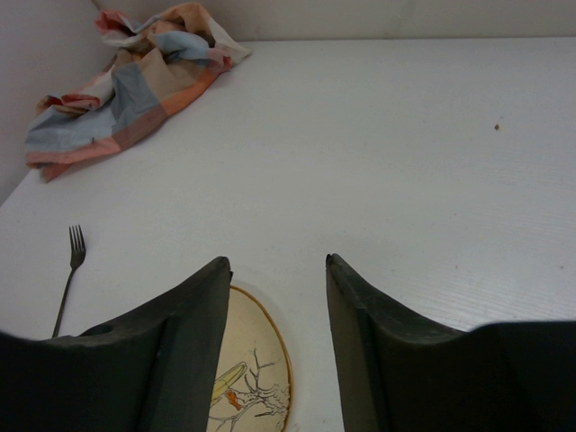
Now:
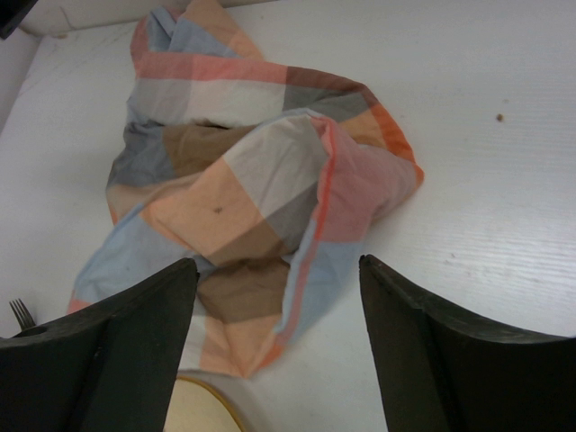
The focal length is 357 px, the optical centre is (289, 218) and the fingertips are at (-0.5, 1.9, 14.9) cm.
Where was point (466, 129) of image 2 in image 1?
[472, 132]
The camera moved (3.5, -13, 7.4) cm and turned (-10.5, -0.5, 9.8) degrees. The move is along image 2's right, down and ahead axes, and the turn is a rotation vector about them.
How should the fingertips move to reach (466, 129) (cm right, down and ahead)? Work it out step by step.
In image 1: (472, 132)
Lens distortion: small
Corrected for the turn = (472, 132) rotated by (10.5, 0.5, -9.8) degrees = (465, 25)
Shift in y = 25 - 129 = -104 px
Pixels from centre = 25 - 218 = -193 px
Depth = (focal length * move down - pixels from centre * move ahead) / shift = (357 * (-13) - (-193) * 7.4) / (-104) = (-4641 - (-1428.2)) / (-104) = -3212.8 / (-104) = 30.9 cm
Right of the camera ~ 15.5 cm
Down from the camera ~ -7.8 cm
Offset = (right, down, depth) - fingertips = (15.5, -7.8, 30.9) - (-0.5, 1.9, 14.9) = (16.0, -9.7, 16.0) cm
Would closing now pinch that exact spot? no
